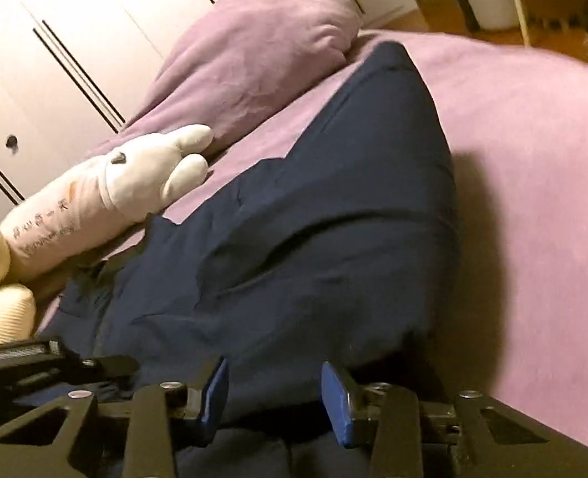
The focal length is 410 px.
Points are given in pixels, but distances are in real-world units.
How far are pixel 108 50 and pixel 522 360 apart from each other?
2.160 m

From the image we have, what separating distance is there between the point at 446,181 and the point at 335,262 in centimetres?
6.4

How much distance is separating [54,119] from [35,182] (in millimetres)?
395

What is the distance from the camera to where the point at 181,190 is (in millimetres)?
635

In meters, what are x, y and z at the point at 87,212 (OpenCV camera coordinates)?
(-0.349, -0.050, 0.641)

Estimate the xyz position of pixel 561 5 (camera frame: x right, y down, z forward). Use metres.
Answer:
(1.213, -1.072, 1.347)

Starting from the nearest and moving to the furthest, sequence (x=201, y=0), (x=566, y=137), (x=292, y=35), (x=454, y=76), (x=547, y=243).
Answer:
(x=547, y=243) < (x=566, y=137) < (x=454, y=76) < (x=292, y=35) < (x=201, y=0)

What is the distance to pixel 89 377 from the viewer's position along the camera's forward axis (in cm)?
23.0

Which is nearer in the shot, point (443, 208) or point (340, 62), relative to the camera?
point (443, 208)

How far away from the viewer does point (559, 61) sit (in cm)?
32.3

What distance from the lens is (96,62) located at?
5.852 ft

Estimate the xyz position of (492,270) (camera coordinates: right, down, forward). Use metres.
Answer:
(0.104, 0.015, 0.199)

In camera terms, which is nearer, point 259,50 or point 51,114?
point 259,50

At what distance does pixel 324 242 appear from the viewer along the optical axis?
0.558ft

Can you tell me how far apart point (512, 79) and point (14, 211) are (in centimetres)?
85.6

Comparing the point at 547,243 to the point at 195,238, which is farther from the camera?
the point at 195,238

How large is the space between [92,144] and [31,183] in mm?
466

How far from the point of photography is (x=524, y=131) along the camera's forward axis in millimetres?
271

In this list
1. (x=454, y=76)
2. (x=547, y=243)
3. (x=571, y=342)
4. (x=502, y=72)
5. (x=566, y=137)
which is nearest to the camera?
(x=571, y=342)

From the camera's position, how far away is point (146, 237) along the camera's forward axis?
51.0 centimetres

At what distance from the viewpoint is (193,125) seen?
691mm

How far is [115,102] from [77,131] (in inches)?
10.41

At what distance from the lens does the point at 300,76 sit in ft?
2.238
